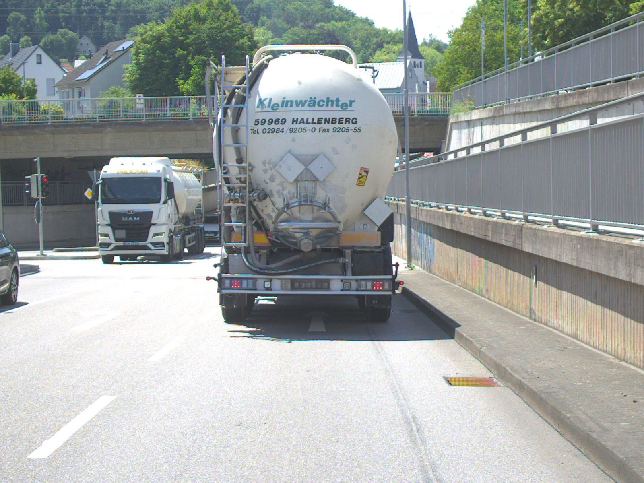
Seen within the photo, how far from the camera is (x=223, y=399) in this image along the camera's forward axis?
11.8m

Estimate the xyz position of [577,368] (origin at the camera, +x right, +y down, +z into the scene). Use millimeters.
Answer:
(2376, 1175, 12802)

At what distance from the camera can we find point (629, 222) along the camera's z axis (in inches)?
522

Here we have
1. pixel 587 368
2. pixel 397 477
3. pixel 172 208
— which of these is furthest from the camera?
pixel 172 208

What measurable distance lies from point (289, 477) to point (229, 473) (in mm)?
402

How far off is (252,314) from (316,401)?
854 cm

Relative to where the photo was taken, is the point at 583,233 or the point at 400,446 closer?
the point at 400,446

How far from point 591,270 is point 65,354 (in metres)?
5.89

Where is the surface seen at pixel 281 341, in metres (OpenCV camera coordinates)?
(-0.50, 1.26, 17.48)

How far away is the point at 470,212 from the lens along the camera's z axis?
2828 cm

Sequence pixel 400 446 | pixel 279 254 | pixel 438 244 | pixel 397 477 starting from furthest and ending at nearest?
pixel 438 244 > pixel 279 254 > pixel 400 446 > pixel 397 477

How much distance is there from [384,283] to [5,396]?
6909mm

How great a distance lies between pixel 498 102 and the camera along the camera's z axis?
5308cm

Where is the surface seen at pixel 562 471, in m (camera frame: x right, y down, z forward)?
(1.49, 1.41, 8.51)

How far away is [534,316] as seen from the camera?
19075mm

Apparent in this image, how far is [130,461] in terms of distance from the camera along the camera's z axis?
28.7 feet

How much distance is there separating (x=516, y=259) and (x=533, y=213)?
1478mm

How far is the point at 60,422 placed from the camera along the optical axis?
1035cm

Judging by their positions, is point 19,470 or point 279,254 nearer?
point 19,470

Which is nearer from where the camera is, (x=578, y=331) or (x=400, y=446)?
(x=400, y=446)

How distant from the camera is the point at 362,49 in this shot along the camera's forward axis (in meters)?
18.5

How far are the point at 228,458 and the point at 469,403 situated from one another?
3226 mm

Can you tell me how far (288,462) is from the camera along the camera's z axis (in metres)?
8.71
